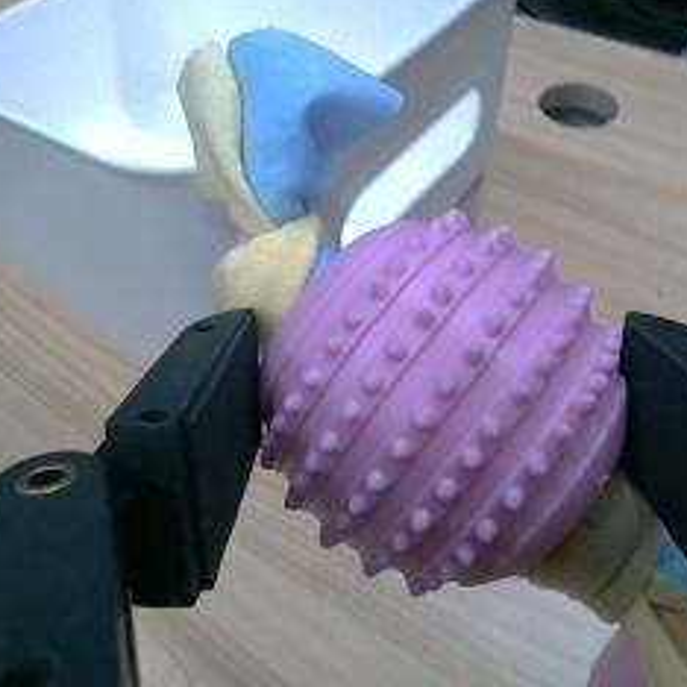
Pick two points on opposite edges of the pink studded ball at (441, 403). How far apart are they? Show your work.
Real size ≈ 4.4 cm
Endpoints: (310, 285), (574, 522)
Size in pixels = sqrt((574 - 310)^2 + (522 - 285)^2) = 355 px
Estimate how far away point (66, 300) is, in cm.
29.9
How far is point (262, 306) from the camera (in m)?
0.09
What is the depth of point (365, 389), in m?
0.07
